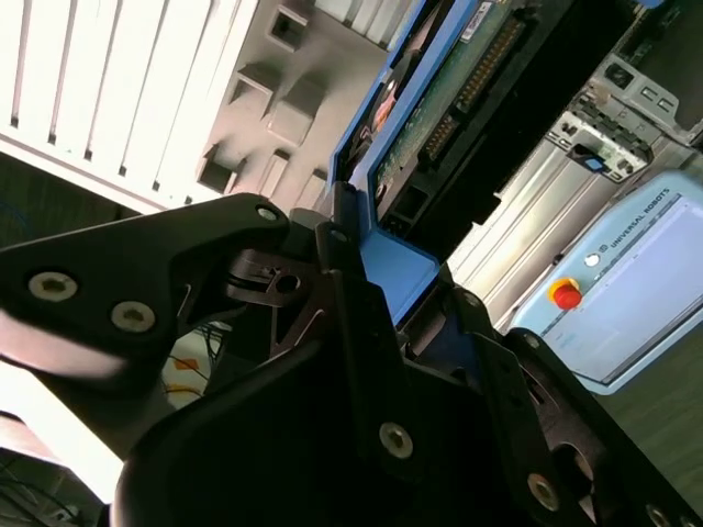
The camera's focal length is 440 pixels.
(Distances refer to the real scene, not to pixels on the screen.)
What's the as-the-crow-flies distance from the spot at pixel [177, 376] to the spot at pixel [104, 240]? 172.6 cm
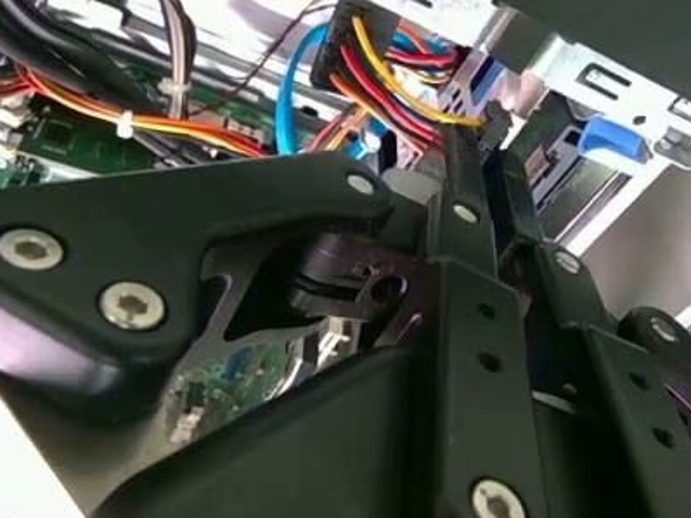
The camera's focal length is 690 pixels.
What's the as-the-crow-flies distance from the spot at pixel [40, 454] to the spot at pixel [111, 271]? 1.9 cm
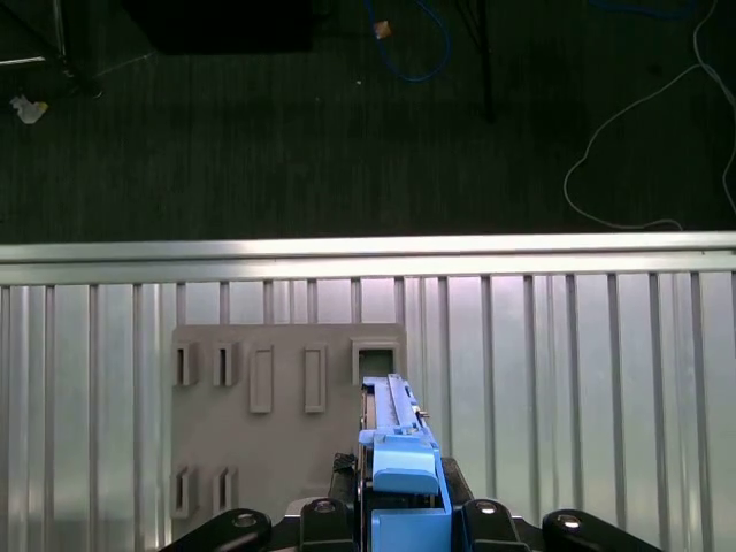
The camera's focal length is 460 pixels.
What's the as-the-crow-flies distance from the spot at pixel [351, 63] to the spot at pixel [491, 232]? 60.5 cm
